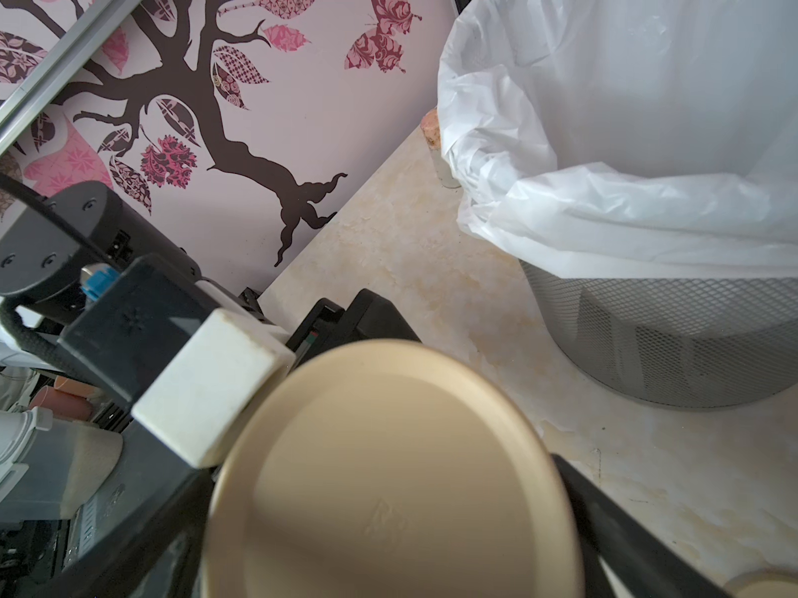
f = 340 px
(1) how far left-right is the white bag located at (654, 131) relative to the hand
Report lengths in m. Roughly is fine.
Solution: 0.23 m right
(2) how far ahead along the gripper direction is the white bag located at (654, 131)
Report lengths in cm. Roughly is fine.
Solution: 24 cm
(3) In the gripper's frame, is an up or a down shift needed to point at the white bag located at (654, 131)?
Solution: up
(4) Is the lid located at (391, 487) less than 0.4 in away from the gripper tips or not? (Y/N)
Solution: N
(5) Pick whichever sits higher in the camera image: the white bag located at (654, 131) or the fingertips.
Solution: the white bag located at (654, 131)
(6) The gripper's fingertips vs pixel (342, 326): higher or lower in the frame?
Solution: lower
